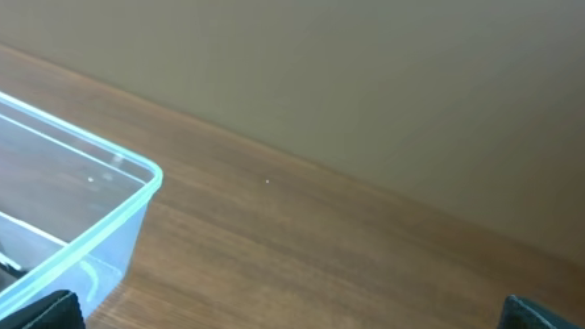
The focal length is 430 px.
What's the range from the camera to the point at (164, 236)?

39.0 centimetres.

What's the range from the camera to the point at (401, 253)?

50.5 centimetres.

What's the range from the camera to the container near (129, 207)?

24.9 centimetres.

What's the range from the camera to the point at (478, 196)?

63.3 centimetres.

What's the range from the camera to the point at (576, 73)?

54.4 centimetres.

